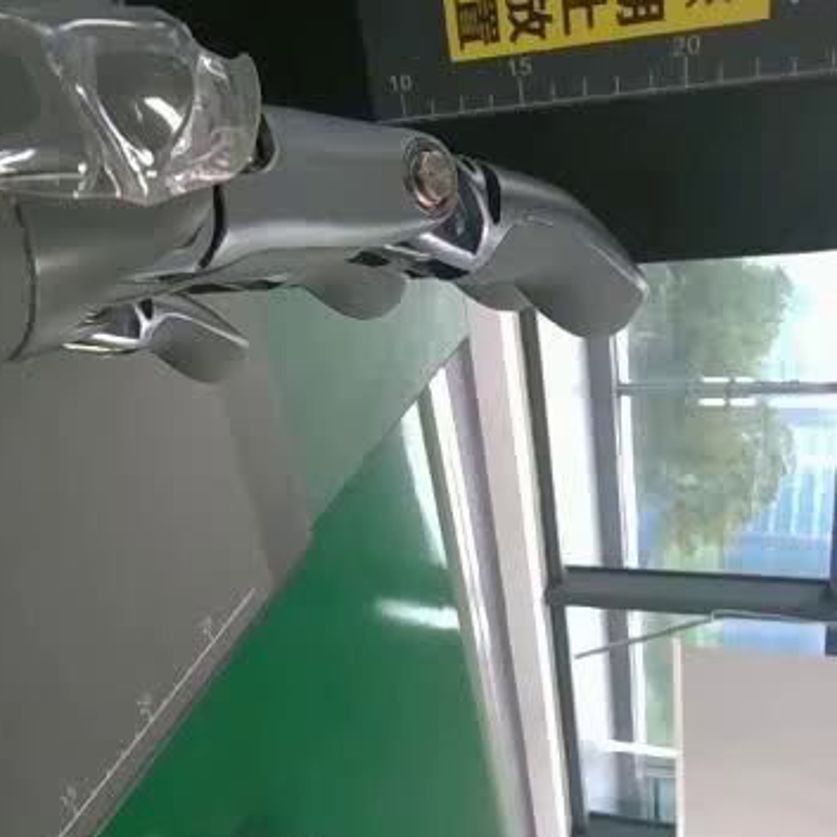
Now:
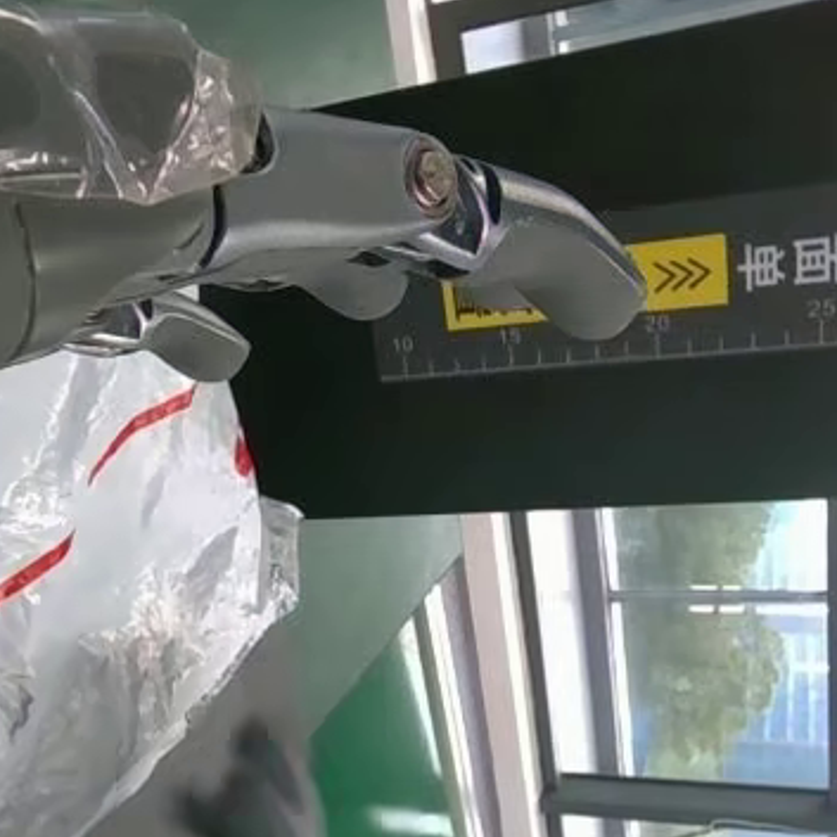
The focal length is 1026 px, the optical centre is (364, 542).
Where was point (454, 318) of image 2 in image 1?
[457, 47]
